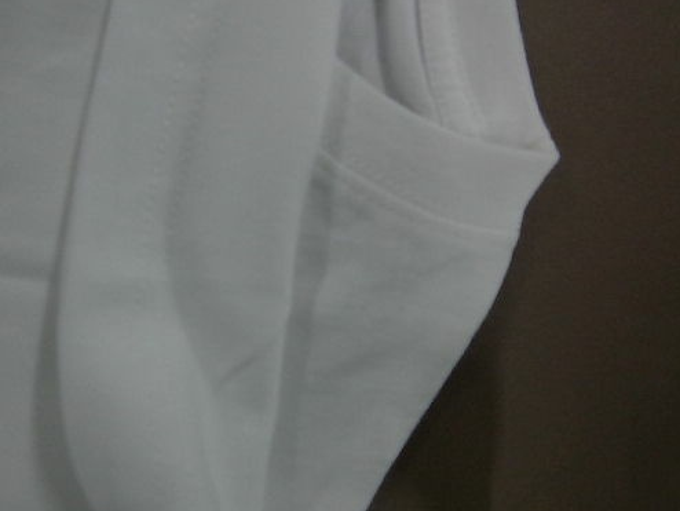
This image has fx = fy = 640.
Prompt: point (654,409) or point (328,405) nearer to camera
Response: Closer: point (328,405)

